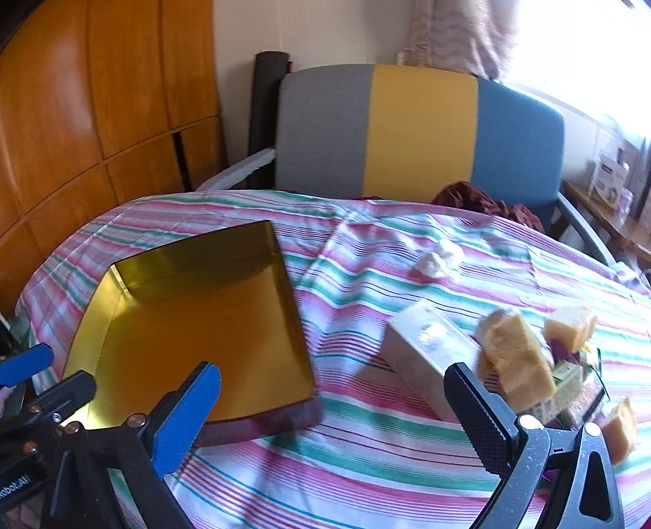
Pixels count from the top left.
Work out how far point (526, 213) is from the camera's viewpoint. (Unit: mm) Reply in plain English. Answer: The camera sees point (526, 213) at a depth of 635 millimetres.
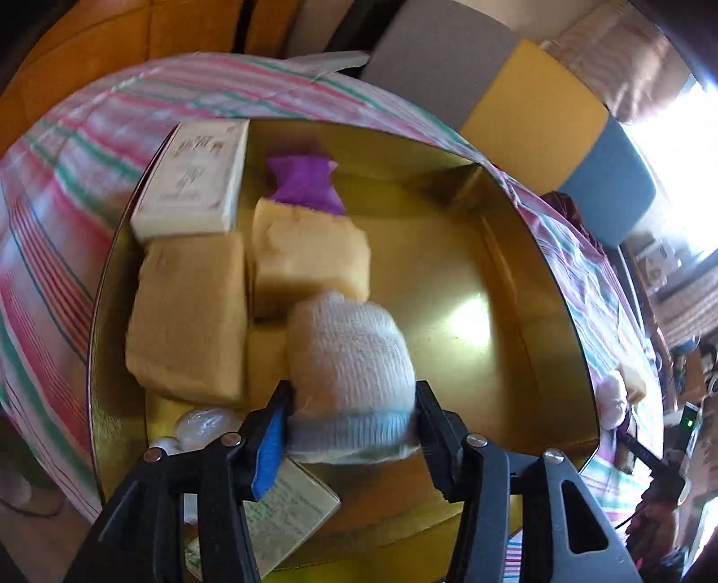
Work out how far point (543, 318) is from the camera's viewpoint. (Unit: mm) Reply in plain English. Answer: The camera sees point (543, 318) at a depth of 188 millimetres.
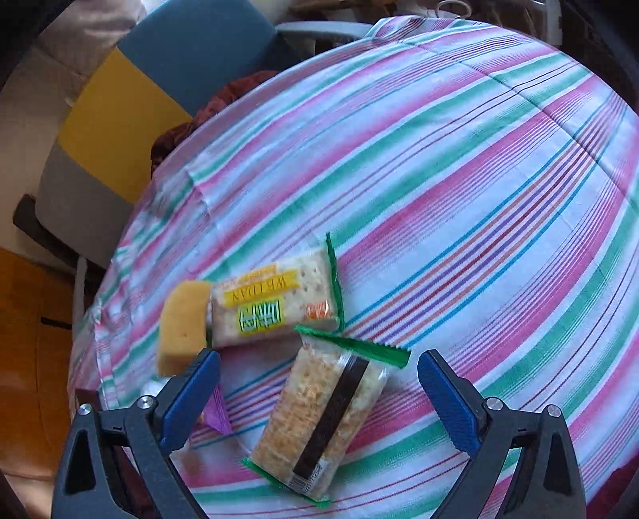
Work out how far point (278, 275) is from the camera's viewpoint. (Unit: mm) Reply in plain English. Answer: The camera sees point (278, 275) at a depth of 155 millimetres.
